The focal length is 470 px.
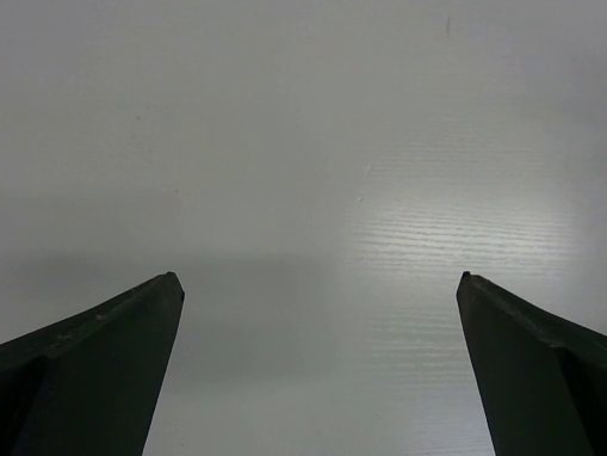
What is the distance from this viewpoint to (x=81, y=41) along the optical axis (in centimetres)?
30.5

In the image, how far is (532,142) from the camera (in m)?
0.308

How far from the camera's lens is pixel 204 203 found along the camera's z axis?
11.93 inches

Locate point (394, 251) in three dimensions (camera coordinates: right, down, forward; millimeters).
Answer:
(60, 15, 304)

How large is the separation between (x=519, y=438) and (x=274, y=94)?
25.5 centimetres

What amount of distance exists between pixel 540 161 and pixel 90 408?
30.5 cm

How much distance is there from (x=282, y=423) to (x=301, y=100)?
20.8 cm

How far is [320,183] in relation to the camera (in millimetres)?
305

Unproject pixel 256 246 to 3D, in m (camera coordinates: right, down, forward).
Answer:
(-0.029, 0.012, 0.303)

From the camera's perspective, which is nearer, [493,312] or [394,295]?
[493,312]

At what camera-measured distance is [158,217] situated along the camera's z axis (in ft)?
0.991

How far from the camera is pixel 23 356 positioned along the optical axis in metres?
0.088

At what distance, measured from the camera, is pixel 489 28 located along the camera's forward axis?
1.018 feet

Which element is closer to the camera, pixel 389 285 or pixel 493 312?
pixel 493 312

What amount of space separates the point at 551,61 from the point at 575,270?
146 mm

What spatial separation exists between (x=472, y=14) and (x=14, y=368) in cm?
32.9

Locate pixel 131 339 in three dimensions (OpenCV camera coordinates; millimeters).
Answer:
(-43, 28, 120)

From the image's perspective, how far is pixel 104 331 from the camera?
10.7 centimetres

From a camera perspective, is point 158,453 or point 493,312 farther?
point 158,453

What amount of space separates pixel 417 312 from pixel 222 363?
130mm

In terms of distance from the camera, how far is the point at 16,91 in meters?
0.304
